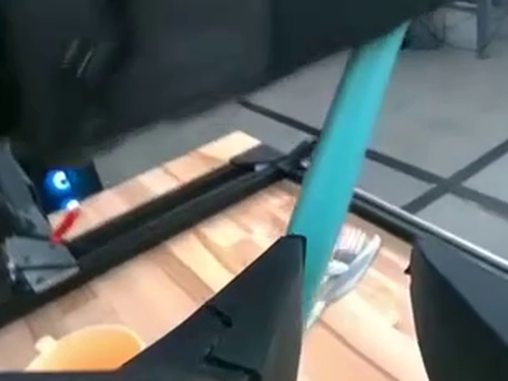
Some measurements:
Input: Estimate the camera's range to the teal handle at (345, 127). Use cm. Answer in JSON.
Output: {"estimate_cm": 10.8}
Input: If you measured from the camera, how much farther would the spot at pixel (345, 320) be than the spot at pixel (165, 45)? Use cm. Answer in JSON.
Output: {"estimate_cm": 38.8}
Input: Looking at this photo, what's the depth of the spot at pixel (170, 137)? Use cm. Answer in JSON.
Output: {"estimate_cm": 298.7}
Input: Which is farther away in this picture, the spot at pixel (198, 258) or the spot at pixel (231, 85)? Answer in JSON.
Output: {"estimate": "spot at pixel (198, 258)"}
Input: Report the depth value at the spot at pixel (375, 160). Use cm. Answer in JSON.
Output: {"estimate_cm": 237.7}
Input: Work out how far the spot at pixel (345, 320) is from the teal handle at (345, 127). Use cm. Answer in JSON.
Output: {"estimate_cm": 40.9}
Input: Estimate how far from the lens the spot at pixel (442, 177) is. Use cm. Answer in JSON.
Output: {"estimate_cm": 215.2}
